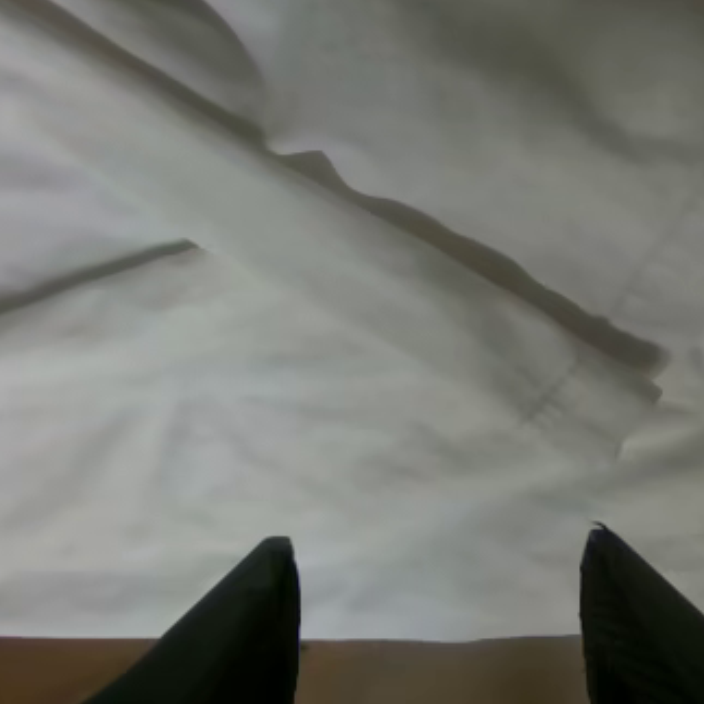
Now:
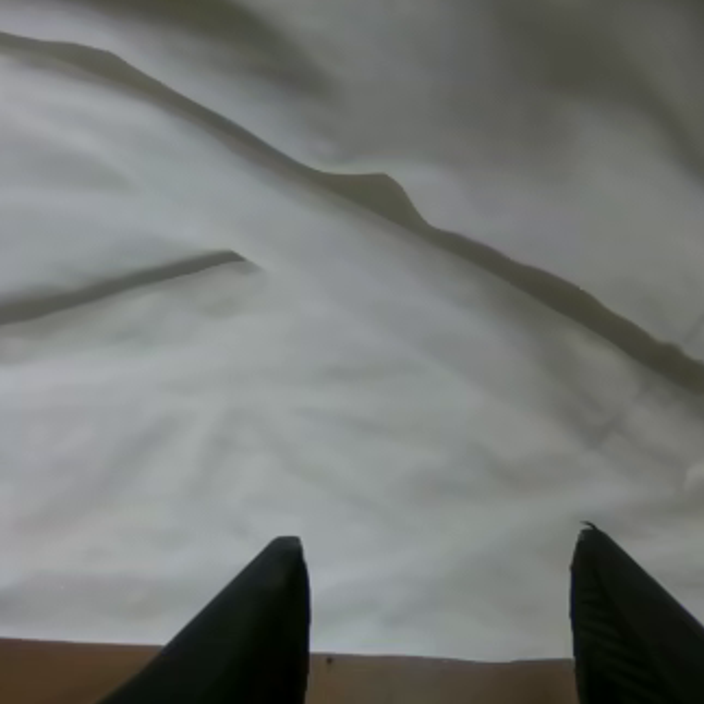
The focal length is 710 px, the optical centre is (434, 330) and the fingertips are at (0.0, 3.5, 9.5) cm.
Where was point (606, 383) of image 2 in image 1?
[541, 355]
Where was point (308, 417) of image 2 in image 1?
[258, 404]
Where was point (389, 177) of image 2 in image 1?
[324, 155]
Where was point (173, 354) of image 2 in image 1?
[124, 348]
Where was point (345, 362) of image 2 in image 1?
[292, 347]
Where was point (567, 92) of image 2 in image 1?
[475, 64]
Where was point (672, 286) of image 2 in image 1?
[594, 257]
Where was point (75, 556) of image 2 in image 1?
[50, 554]
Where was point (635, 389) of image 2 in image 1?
[569, 361]
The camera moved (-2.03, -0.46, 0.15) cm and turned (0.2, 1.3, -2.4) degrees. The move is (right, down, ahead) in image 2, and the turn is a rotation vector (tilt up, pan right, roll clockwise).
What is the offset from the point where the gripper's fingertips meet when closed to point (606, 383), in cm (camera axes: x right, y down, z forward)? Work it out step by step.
Match in image 1: (541, 355)
Lens distortion: small
Without the rotation = (541, 355) rotated by (-0.2, -1.3, 2.4) degrees = (523, 362)
Parallax in x = 523 - 606 = -83 px
Pixels from centre = 523 - 434 = 89 px
Depth = (focal length * move right - pixels from centre * move ahead) / parallax = (710 * (-2.03) - 89 * 0.15) / (-83) = (-1441.3 - 13.35) / (-83) = -1454.65 / (-83) = 17.5 cm
Right of the camera = (x - centre x) * depth / focal length = (606 - 434) * 17.5 / 710 = 4.2 cm
Down from the camera = (y - centre y) * depth / focal length = (383 - 330) * 17.5 / 710 = 1.3 cm
Offset = (right, down, depth) - fingertips = (4.2, 1.3, 17.5) - (0.0, 3.5, 9.5) = (4.2, -2.2, 8.0) cm
Would the fingertips close on that exact spot? no
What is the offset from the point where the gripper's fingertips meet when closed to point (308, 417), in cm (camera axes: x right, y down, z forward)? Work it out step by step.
Match in image 1: (258, 404)
Lens distortion: small
Without the rotation = (258, 404) rotated by (-0.2, -1.3, 2.4) degrees = (238, 399)
Parallax in x = 238 - 308 = -70 px
Pixels from centre = 238 - 434 = -196 px
Depth = (focal length * move right - pixels from centre * move ahead) / parallax = (710 * (-2.03) - (-196) * 0.15) / (-70) = (-1441.3 - (-29.4)) / (-70) = -1411.9 / (-70) = 20.2 cm
Right of the camera = (x - centre x) * depth / focal length = (308 - 434) * 20.2 / 710 = -3.6 cm
Down from the camera = (y - centre y) * depth / focal length = (417 - 330) * 20.2 / 710 = 2.5 cm
Offset = (right, down, depth) - fingertips = (-3.6, 2.5, 20.2) - (0.0, 3.5, 9.5) = (-3.6, -1.0, 10.7) cm
Would the fingertips close on that exact spot? no
